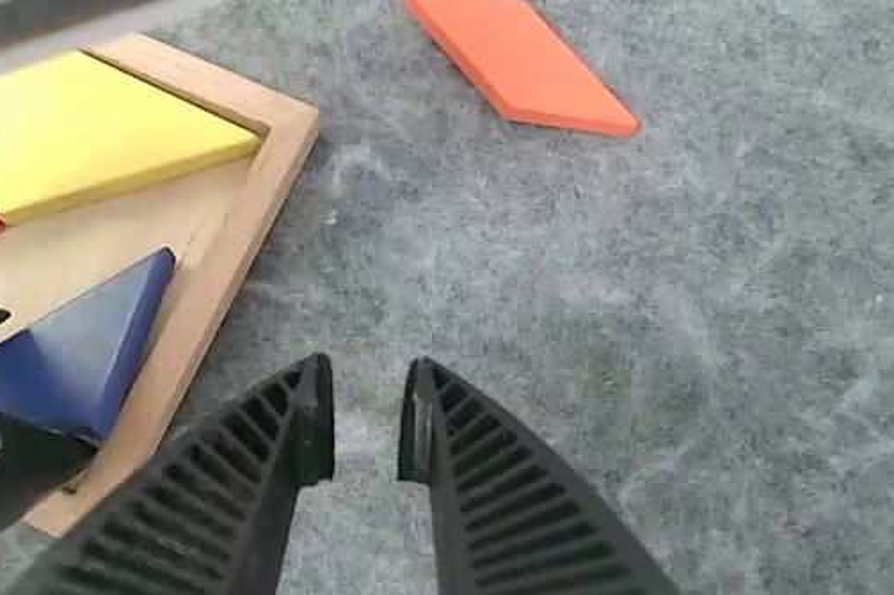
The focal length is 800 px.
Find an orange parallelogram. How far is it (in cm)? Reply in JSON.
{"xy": [518, 55], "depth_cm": 22.4}
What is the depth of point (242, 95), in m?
0.21
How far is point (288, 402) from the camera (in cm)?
11.7
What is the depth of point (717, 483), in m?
0.19
